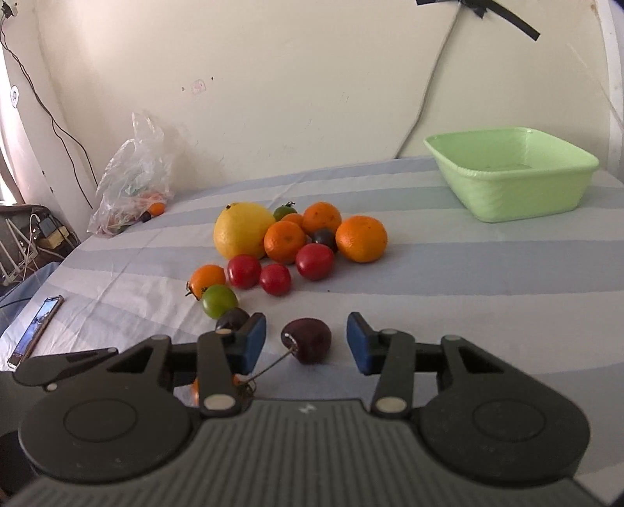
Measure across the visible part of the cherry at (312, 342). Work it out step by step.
True size: about 3.1 cm
Edge pixels: (292, 321), (326, 358)
Size in the image = sqrt((326 - 292)^2 + (358 - 321)^2) = 50 px
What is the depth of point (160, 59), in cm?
44.4
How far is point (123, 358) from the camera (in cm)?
6.9
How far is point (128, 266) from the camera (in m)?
0.378
